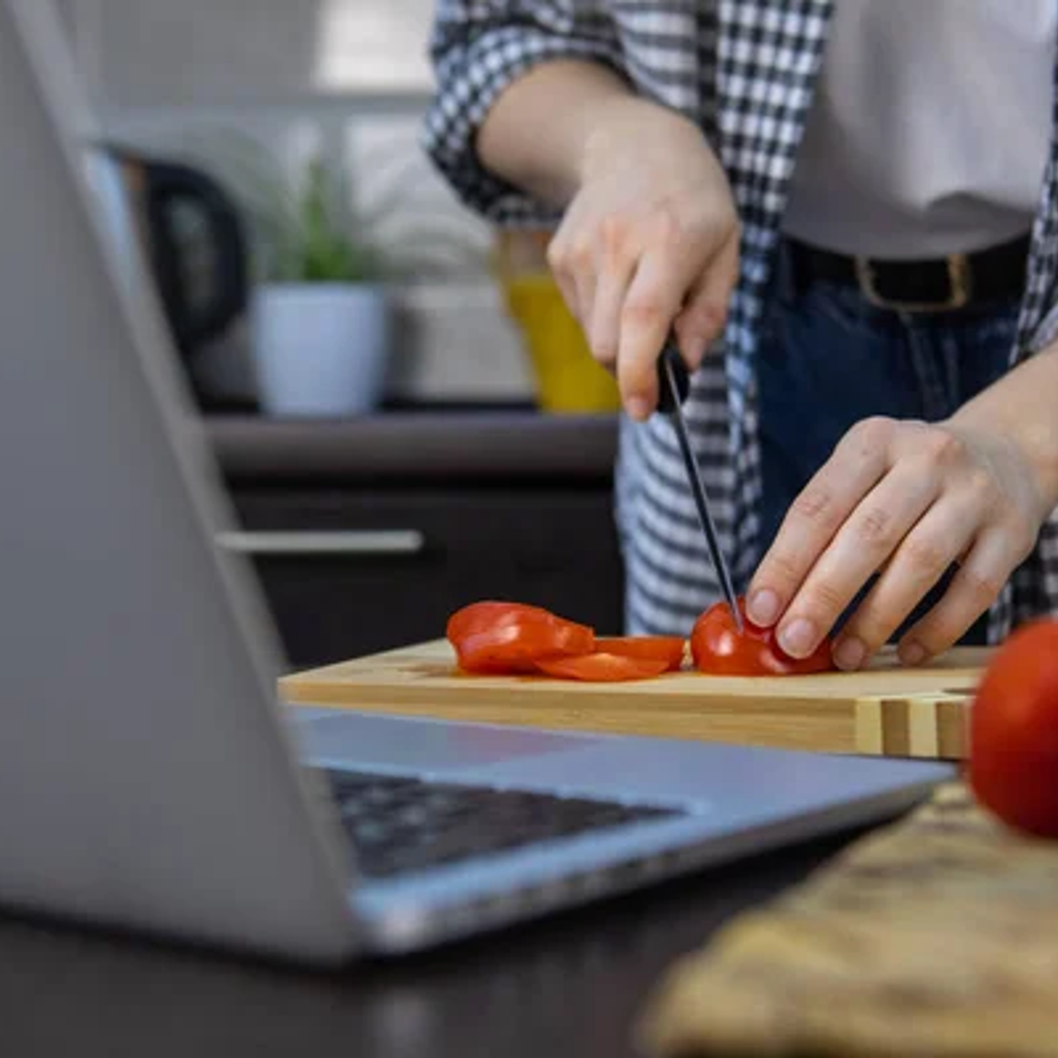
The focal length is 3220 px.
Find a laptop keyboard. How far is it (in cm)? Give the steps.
Position in the image: (461, 821)
Endpoints: (342, 821), (683, 813)
Size in the image = √((683 - 342)² + (821 - 813)²) = 341 px
True size ≈ 9.9 cm
Distance from the camera = focal length × true size / size in the image = 3220 × 9.9 / 341 = 93.5 cm
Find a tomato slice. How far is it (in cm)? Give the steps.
Position in the image: (747, 649)
Endpoints: (691, 633), (831, 667)
Size in the image = √((831 - 691)² + (667 - 633)²) = 144 px
True size ≈ 6.7 cm
Distance from the camera = focal length × true size / size in the image = 3220 × 6.7 / 144 = 149.8 cm
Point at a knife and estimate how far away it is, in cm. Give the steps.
Position in the image: (691, 469)
Endpoints: (665, 347), (741, 633)
Size in the image = √((741 - 665)² + (633 - 347)²) = 296 px
True size ≈ 14.6 cm
Distance from the camera = focal length × true size / size in the image = 3220 × 14.6 / 296 = 158.8 cm
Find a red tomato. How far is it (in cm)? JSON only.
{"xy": [1040, 723], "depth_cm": 89.2}
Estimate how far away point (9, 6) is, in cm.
81.4
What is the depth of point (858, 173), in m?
1.814
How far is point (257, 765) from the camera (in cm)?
82.3
